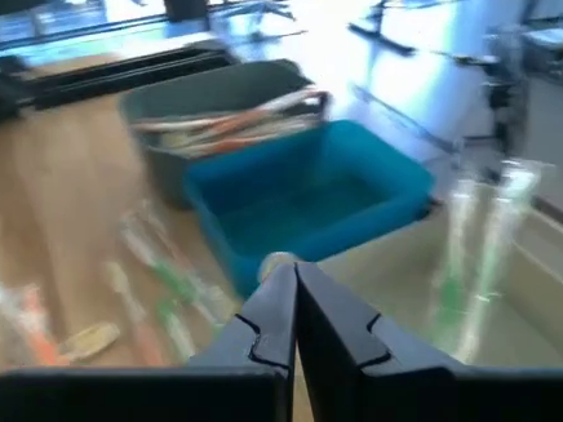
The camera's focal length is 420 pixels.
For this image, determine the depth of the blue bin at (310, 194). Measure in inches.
17.0 in.
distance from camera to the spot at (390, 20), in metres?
Roughly 3.442 m from the viewpoint.
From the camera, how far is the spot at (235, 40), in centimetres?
The spot at (235, 40) sits about 312.1 cm away.
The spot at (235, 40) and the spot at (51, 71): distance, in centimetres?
Approximately 269.5 cm.
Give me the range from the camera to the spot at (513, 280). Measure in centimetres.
Depth: 31.4 cm.
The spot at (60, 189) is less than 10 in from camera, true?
No
